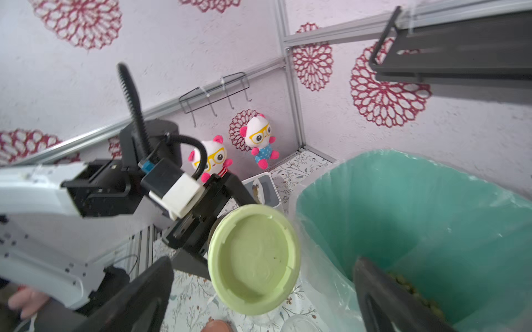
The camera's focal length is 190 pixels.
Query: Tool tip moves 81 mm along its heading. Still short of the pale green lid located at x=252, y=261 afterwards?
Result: no
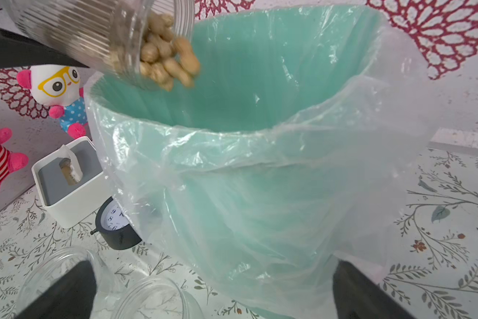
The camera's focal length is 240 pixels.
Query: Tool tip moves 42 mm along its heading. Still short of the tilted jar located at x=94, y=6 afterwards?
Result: yes
